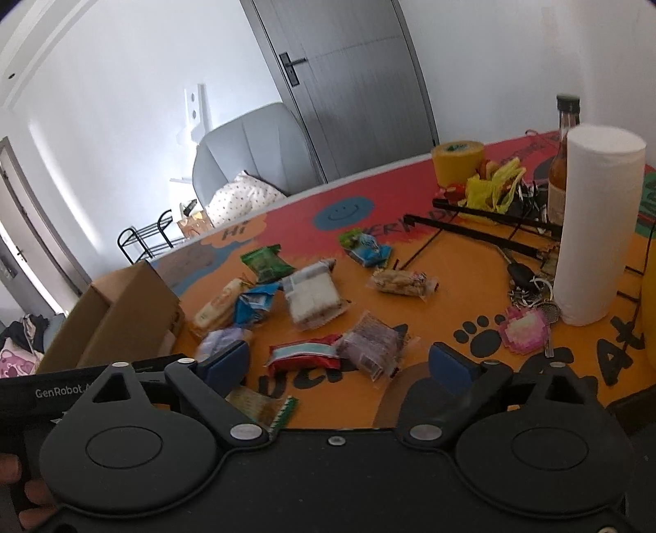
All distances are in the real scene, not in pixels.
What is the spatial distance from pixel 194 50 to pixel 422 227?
1970mm

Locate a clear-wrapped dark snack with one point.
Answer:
(375, 345)

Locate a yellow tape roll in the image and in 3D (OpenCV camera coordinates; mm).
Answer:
(457, 162), at (162, -145, 370)

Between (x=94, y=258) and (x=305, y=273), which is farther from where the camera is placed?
(x=94, y=258)

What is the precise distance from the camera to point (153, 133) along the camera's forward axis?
171.2 cm

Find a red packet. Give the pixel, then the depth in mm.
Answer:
(306, 355), 250 mm

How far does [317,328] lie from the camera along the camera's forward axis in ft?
0.952

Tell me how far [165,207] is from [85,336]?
6.792ft

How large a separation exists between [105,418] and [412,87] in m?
2.037

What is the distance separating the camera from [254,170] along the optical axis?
1.079 metres

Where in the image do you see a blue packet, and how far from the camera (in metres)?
(254, 306), 0.304 metres

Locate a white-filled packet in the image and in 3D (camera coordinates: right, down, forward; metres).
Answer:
(314, 301), at (-0.021, 0.029, 0.287)

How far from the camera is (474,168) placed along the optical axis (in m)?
0.368

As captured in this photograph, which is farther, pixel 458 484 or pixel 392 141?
pixel 392 141

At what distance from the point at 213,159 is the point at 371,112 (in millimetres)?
1134

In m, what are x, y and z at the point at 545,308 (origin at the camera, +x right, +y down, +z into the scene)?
(0.169, 0.030, 0.205)

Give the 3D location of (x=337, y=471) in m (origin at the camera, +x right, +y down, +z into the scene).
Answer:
(0.000, 0.036, 0.046)

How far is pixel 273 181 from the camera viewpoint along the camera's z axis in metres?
1.083

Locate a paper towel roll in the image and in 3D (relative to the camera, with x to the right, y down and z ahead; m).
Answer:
(595,230), at (0.160, -0.025, 0.138)

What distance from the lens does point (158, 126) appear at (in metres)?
1.686

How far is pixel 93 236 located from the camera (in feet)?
7.218

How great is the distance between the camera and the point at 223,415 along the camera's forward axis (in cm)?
6.1

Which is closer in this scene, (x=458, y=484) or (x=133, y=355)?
(x=458, y=484)
